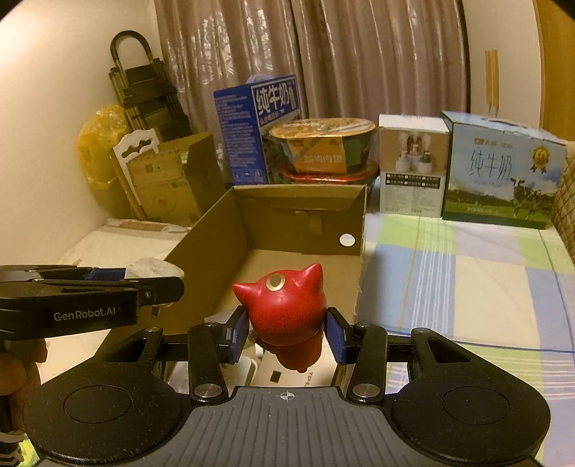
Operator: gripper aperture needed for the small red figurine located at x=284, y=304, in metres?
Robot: I'd estimate 0.036 metres.
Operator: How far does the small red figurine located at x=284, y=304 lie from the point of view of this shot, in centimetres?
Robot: I'd say 12.3 centimetres.
